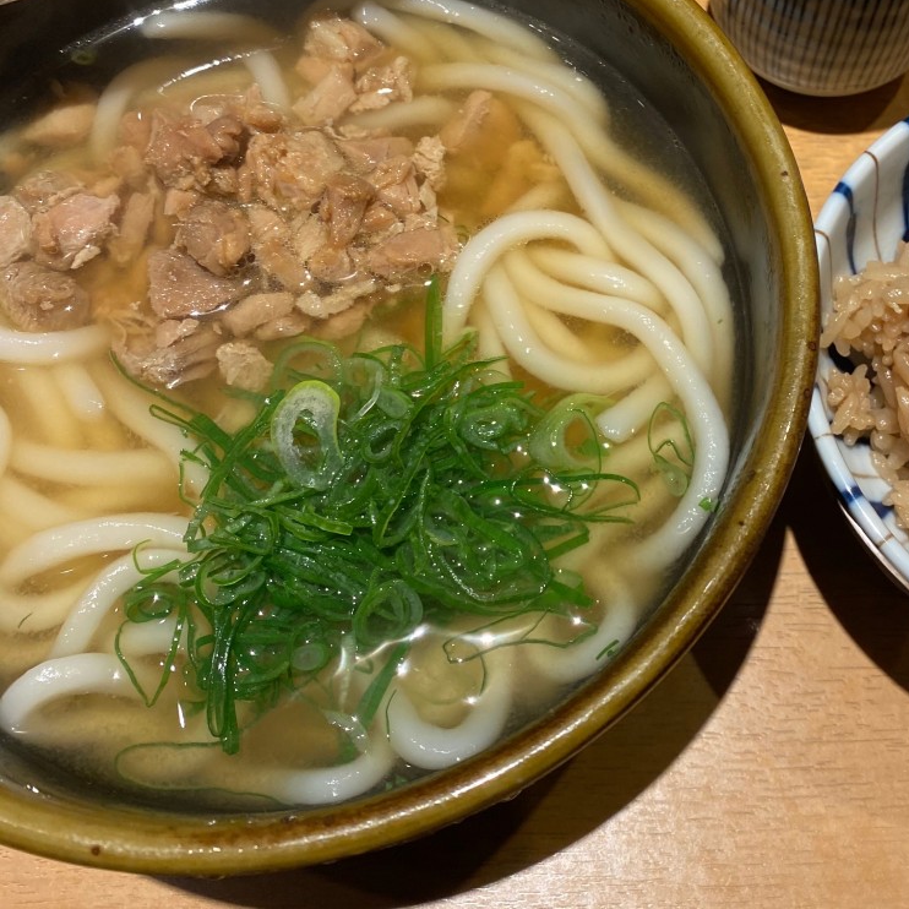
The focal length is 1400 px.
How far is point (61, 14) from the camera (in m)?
0.308
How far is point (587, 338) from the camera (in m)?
0.305
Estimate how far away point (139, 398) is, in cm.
29.3
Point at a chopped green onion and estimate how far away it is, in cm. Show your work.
Pixel: (373, 521)
Opposite edges: (116, 648), (603, 403)
Size in the image = √((603 − 116)² + (648 − 403)²) = 545 px
Physical size ≈ 10.5 cm
Distance = focal length × physical size / size in the image = 1400 × 10.5 / 545 = 27.0 cm
